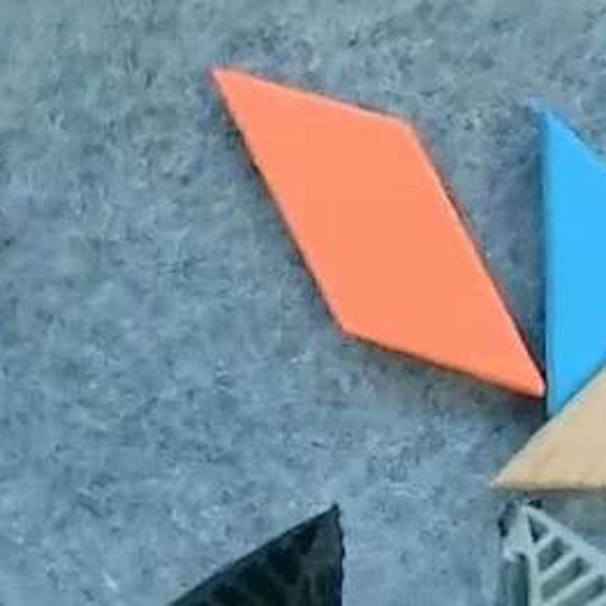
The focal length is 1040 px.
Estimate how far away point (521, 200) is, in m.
0.17
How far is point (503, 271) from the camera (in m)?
0.17
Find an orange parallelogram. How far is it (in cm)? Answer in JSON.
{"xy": [350, 179], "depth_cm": 16.6}
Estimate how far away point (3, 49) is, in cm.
18.6
